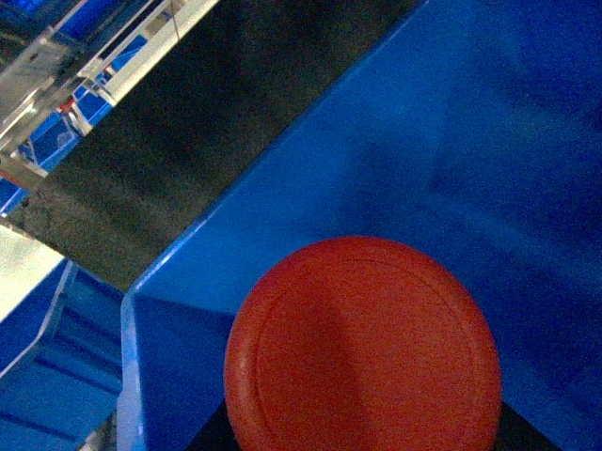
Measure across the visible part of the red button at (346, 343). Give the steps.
True size ~ 4.3 cm
Edge pixels: (228, 343), (494, 343)
Size in pixels = 494 - 228 = 266 px
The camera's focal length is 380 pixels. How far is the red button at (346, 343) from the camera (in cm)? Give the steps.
Depth = focal length * true size / size in pixels = 380 * 4.3 / 266 = 6.1 cm
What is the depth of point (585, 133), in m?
0.352
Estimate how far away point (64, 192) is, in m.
0.305
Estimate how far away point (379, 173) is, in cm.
36.6
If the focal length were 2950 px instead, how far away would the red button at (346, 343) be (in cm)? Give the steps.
Depth = focal length * true size / size in pixels = 2950 * 4.3 / 266 = 47.7 cm
